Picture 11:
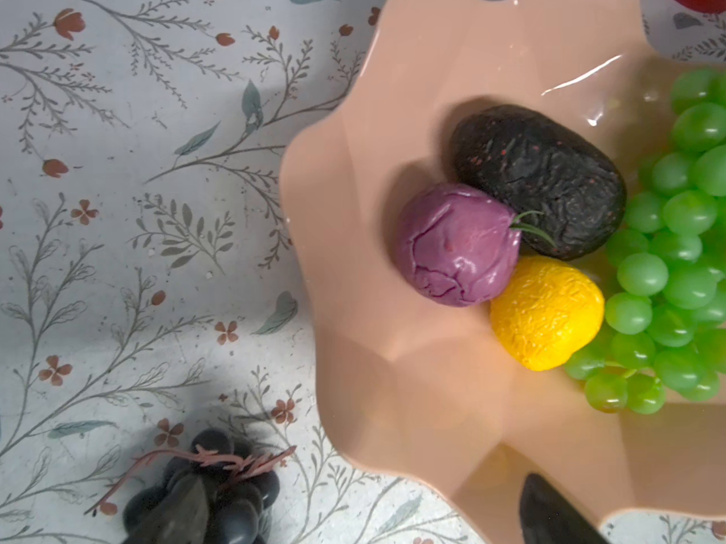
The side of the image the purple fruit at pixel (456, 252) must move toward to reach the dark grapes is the left.
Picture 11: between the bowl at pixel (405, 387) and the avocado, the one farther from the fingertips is the avocado.
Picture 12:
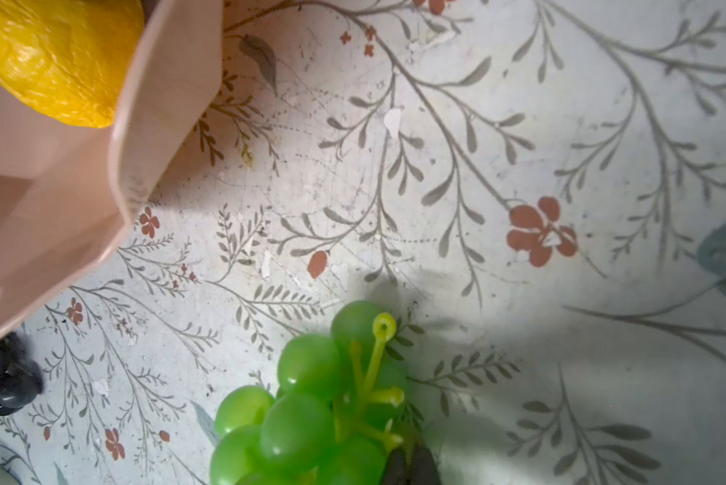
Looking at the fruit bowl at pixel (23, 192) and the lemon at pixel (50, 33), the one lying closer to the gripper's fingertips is the lemon.
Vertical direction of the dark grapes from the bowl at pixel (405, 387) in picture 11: down
